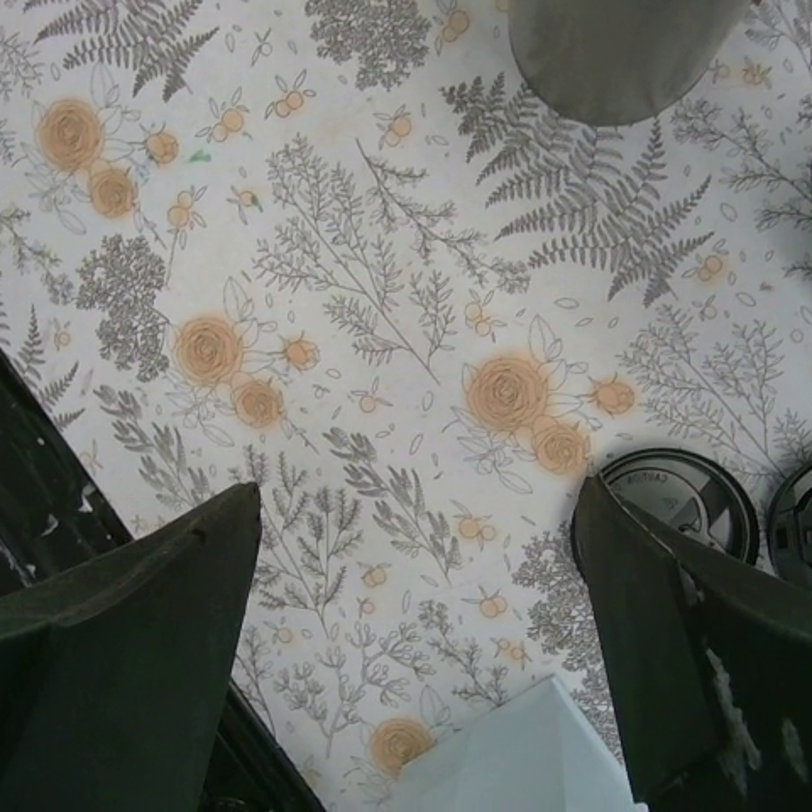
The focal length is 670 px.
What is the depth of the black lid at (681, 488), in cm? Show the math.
Actual size ≈ 7.5 cm
Endpoints: (620, 458), (757, 526)
Size in the image = √((757 - 620)² + (526 - 458)²) = 153 px
Depth = focal length · actual size / size in the image = 670 · 7.5 / 153 = 32.8 cm
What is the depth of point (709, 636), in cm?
8.2
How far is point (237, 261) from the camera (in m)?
0.373
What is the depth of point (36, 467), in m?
0.408
